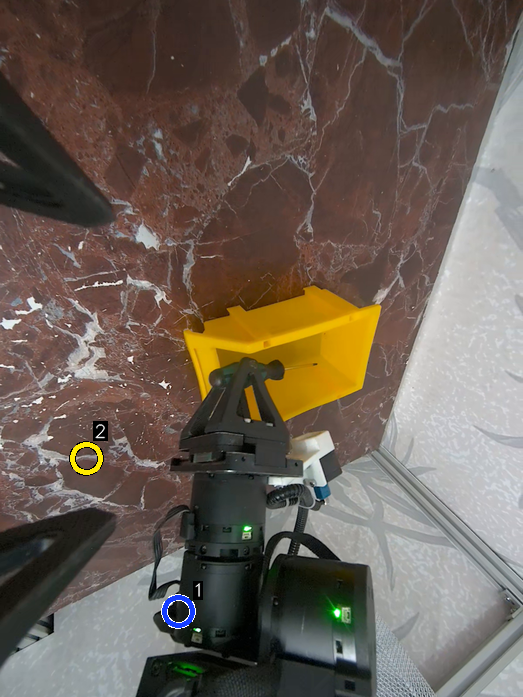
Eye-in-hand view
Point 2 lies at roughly 33.9 cm from the camera.
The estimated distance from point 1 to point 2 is 21.1 cm.
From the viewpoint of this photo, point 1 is 18.9 cm away.
